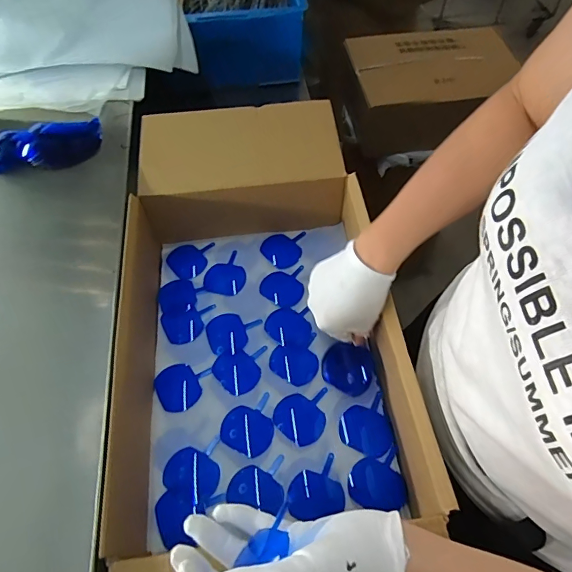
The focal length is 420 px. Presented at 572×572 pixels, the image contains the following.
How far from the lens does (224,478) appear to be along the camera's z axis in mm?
452

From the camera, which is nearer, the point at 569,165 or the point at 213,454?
the point at 569,165

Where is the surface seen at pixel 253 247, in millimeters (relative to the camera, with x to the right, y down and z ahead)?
(-48, -58, 620)

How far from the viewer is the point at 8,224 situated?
509 millimetres

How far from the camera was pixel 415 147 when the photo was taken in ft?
3.37

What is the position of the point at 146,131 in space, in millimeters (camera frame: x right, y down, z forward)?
(-207, -229, 622)

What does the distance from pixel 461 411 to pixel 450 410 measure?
35 millimetres

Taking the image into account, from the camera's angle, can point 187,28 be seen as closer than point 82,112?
No

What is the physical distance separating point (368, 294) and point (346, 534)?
0.22m

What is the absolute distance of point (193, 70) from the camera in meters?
0.69

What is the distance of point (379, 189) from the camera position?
1.08 m

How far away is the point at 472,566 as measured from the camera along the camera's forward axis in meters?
0.25

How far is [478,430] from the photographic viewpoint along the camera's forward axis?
0.31 metres

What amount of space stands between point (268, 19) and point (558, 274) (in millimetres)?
754

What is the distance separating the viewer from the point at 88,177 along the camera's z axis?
546 millimetres

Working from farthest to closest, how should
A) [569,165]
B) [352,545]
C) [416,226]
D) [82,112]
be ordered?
[82,112]
[416,226]
[352,545]
[569,165]

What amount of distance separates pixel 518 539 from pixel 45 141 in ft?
2.21

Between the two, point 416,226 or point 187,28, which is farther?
point 187,28

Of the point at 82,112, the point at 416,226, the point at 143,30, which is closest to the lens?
the point at 416,226

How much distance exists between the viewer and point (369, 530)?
0.847 feet

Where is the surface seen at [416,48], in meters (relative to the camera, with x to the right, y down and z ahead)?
(0.315, -0.573, 1.012)

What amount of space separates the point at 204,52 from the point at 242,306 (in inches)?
19.94

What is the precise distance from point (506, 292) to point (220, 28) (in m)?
0.73
